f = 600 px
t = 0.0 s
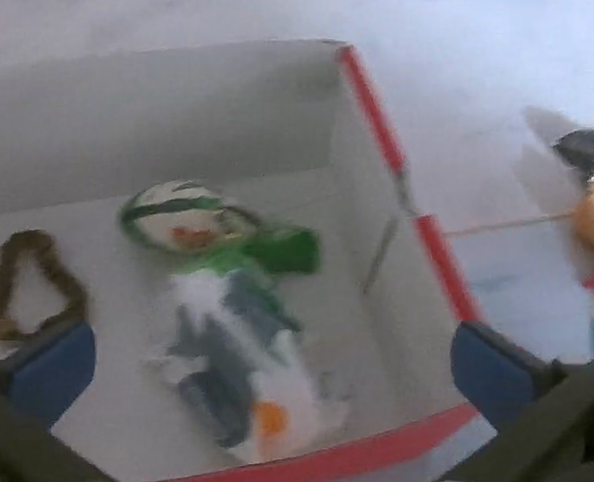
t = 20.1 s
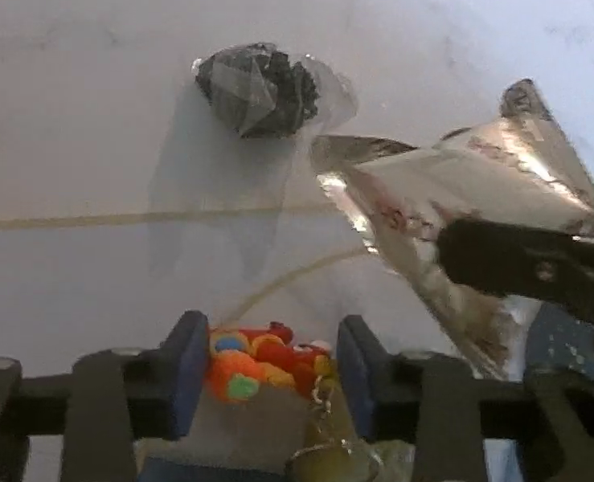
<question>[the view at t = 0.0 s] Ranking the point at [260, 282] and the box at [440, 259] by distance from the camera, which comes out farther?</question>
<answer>the point at [260, 282]</answer>
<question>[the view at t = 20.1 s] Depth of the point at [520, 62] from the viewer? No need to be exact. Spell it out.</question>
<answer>three hundred fifty-one millimetres</answer>
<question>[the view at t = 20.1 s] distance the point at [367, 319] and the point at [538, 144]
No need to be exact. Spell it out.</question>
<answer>eighty-eight millimetres</answer>
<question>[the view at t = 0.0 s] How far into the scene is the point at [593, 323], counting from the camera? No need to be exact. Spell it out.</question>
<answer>three hundred sixty-three millimetres</answer>
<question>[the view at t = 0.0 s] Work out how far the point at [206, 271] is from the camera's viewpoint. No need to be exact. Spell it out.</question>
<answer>two hundred ninety-nine millimetres</answer>
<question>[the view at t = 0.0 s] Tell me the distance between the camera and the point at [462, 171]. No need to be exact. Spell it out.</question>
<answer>four hundred twenty-five millimetres</answer>
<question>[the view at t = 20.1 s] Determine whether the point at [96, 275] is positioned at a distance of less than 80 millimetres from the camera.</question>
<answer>no</answer>
